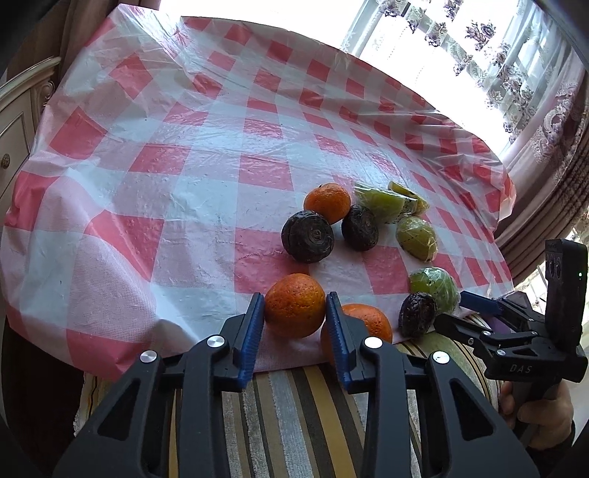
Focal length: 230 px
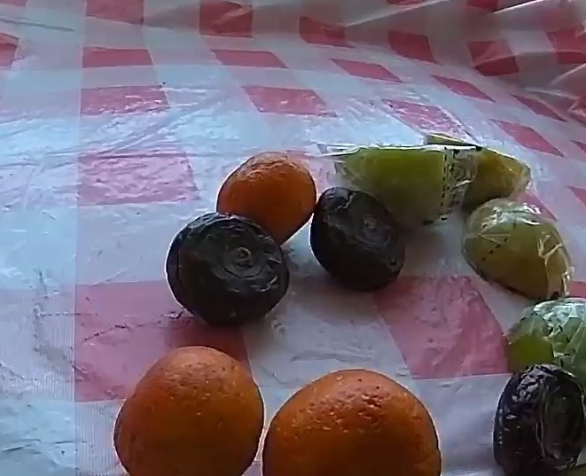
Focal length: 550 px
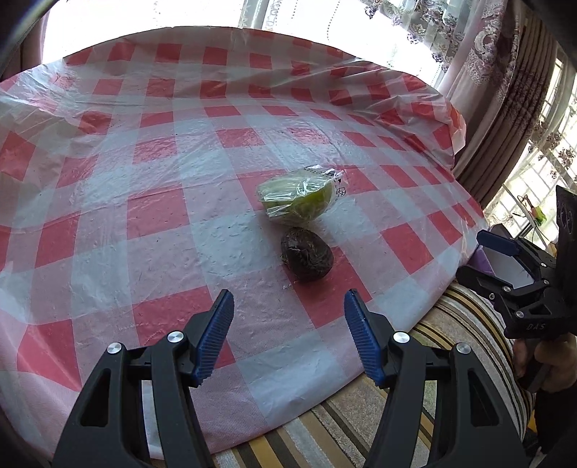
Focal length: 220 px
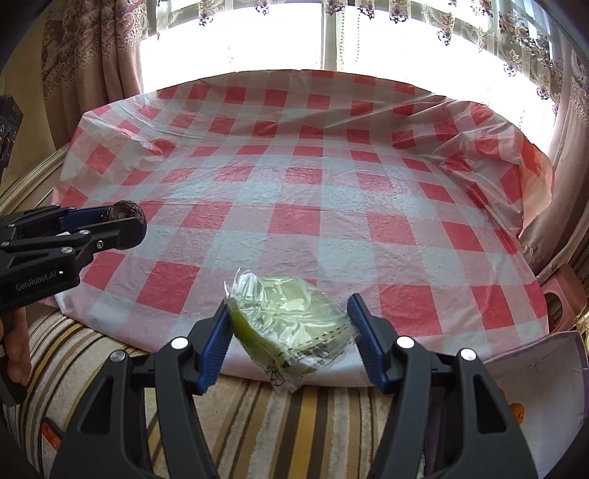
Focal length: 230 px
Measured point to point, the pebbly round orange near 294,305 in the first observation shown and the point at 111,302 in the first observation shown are 97 millimeters apart.
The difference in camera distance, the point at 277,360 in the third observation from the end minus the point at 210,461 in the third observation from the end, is 62 millimeters.
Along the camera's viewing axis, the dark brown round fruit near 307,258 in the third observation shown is 144 millimeters out.
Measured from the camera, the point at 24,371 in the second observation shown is 153 millimeters away.
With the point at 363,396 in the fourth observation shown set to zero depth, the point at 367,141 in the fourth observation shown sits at 347 millimeters.
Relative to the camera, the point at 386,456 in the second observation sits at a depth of 117 millimeters.
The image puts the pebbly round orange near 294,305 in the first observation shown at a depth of 113 millimeters.
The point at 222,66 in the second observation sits 440 millimeters from the camera.
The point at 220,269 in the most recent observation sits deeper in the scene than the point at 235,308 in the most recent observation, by 114 millimeters.
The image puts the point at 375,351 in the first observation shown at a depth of 68 millimeters.
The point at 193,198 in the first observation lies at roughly 176 millimeters from the camera.
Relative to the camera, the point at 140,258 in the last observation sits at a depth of 220 millimeters.
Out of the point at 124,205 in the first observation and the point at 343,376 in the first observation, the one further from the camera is the point at 124,205 in the first observation.
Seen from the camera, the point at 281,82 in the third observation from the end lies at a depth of 423 millimeters.
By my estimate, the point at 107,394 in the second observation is 153 millimeters from the camera.
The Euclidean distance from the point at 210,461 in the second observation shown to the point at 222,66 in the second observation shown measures 378 millimeters.
